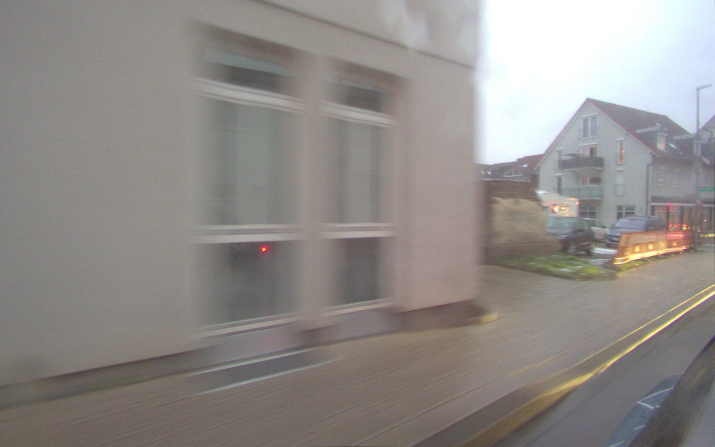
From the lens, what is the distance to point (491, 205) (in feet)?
35.2

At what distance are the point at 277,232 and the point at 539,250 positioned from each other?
33.2 ft

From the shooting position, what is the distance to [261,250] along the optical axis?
3.88m

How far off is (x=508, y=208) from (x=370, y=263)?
763 cm

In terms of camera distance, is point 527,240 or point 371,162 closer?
point 371,162

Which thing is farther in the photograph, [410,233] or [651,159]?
[651,159]

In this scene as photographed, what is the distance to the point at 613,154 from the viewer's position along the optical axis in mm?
34683

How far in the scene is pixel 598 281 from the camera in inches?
347

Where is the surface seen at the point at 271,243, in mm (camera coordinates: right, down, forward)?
(-854, 245, 3869)

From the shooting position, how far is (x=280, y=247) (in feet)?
13.0

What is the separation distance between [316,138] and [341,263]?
1523 mm

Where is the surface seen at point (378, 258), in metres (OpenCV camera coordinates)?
(0.32, 0.48, 4.70)

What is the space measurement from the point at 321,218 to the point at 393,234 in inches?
43.6

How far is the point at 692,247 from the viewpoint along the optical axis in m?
19.4

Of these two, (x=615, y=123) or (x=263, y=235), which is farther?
(x=615, y=123)

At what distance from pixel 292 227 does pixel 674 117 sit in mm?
53419

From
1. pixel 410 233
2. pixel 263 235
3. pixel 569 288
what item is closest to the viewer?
pixel 263 235

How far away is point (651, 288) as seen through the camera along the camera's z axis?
8126 millimetres

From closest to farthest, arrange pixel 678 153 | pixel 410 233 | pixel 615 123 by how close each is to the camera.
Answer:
pixel 410 233 → pixel 678 153 → pixel 615 123

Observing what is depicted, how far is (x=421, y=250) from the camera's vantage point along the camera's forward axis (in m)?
4.48

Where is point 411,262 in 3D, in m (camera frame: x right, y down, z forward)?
(0.69, 0.49, 4.39)

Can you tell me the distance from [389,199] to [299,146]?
4.33ft

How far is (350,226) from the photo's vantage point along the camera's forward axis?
4.21 metres
